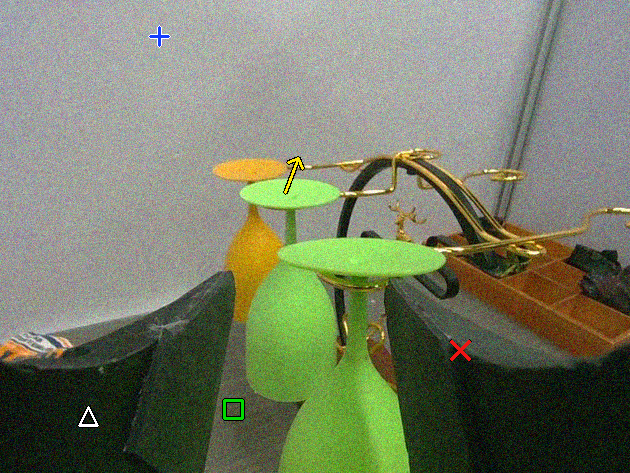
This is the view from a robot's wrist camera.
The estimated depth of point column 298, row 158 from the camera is 63 centimeters.
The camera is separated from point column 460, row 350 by 8 centimeters.
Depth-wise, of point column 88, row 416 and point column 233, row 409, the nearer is point column 88, row 416.
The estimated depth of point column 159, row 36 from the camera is 48 centimeters.
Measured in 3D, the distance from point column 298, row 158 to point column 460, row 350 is 58 centimeters.
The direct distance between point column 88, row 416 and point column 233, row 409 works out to 41 centimeters.
